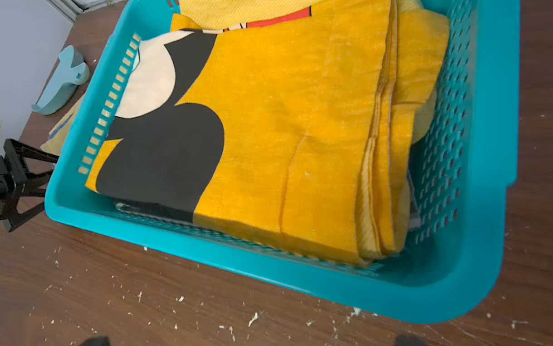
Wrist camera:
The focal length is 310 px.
<question>Is the separation between the basket located at column 308, row 281 and the camera under 20 inches?</question>
<answer>yes</answer>
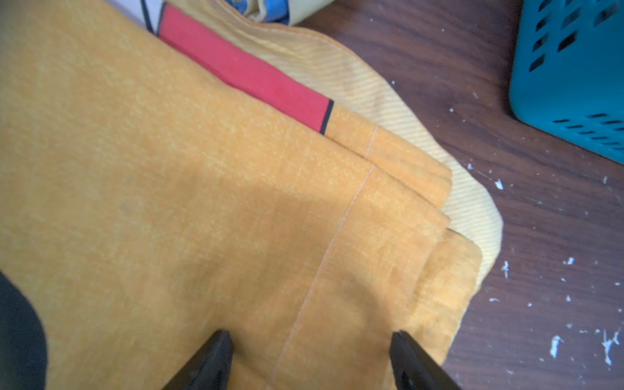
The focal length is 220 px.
<question>Is the separation between the striped yellow cloth located at column 389, row 102 and the camera under 2 inches?</question>
<answer>no</answer>
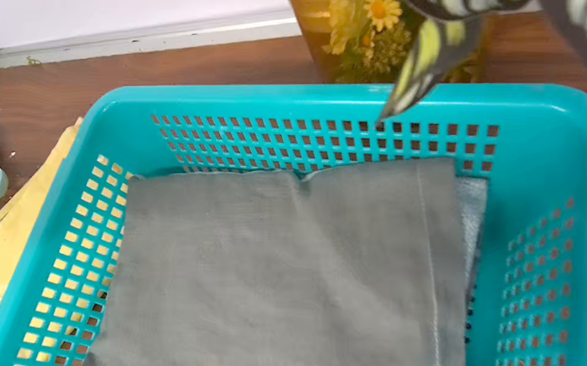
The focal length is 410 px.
<question>Is the separation between the pillowcase located at column 277, row 301 and the camera under 5 inches?</question>
<answer>no</answer>
